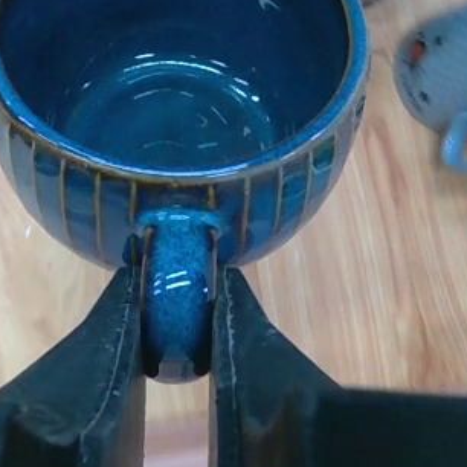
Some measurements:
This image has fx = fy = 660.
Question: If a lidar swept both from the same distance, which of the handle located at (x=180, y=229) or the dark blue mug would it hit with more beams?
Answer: The dark blue mug.

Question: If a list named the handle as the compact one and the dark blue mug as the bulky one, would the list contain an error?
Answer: No.

